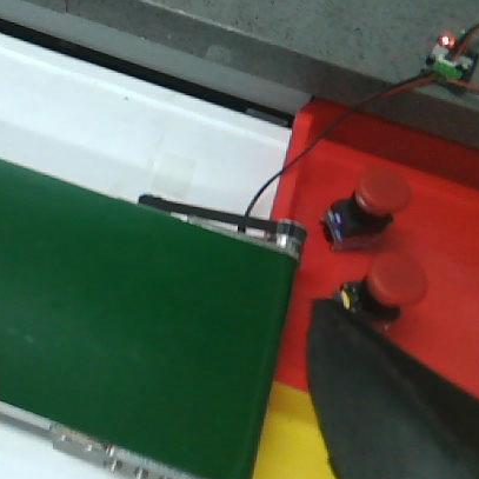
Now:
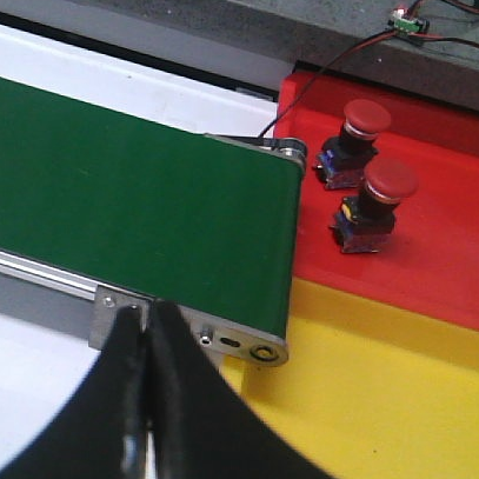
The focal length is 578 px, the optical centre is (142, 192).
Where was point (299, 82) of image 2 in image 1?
[315, 119]
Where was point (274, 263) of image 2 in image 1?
[247, 402]
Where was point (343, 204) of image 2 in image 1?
[343, 289]
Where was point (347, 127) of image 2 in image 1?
[358, 200]
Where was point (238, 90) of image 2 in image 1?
[248, 112]
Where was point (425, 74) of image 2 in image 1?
[462, 124]
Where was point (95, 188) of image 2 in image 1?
[59, 302]
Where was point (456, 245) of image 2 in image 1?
[470, 326]
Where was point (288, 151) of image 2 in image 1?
[283, 239]
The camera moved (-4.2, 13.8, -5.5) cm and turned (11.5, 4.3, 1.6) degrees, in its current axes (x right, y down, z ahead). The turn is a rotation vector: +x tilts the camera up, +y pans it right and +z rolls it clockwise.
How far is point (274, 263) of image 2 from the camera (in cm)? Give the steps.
Same point in image 1: (247, 402)
Lens distortion: small
Corrected for the turn = (247, 402) rotated by (-11.5, -4.3, -1.6) degrees = (219, 539)
Disparity in y = 539 - 263 = 276 px
Pixels from centre = 539 - 192 = 347 px
Depth = (focal length * move down - pixels from centre * move ahead) / disparity = (578 * 13.8 - 347 * (-5.5)) / 276 = (7976.4 - (-1908.5)) / 276 = 9884.9 / 276 = 35.8 cm
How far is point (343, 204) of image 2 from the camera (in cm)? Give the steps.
Same point in image 1: (343, 289)
Lens distortion: small
Corrected for the turn = (343, 289) rotated by (-11.5, -4.3, -1.6) degrees = (309, 405)
Disparity in y = 405 - 204 = 201 px
Pixels from centre = 405 - 192 = 213 px
Depth = (focal length * move down - pixels from centre * move ahead) / disparity = (578 * 13.8 - 213 * (-5.5)) / 201 = (7976.4 - (-1171.5)) / 201 = 9147.9 / 201 = 45.5 cm
